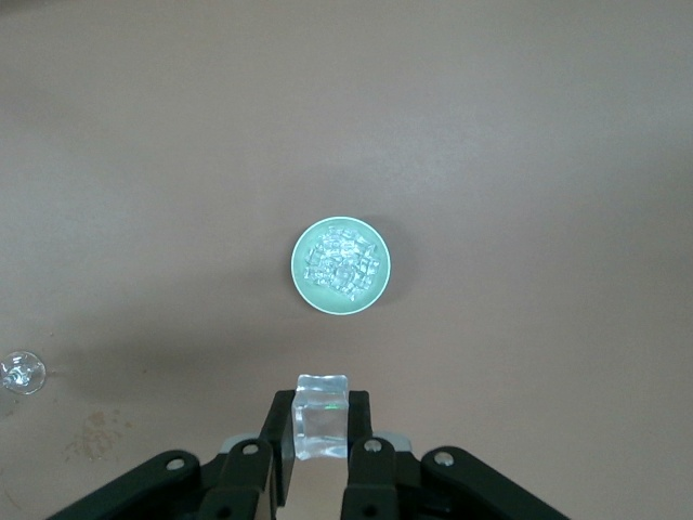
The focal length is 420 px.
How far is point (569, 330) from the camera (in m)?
0.624
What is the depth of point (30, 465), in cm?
66.9
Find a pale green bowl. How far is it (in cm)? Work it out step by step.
Position in the image: (326, 300)
Endpoints: (291, 265), (390, 265)
Apparent span = 390 − 291 = 99 px
True span ≈ 13.6 cm
Distance = focal length × true span / apparent span = 420 × 13.6 / 99 = 57.7 cm
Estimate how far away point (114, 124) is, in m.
0.598
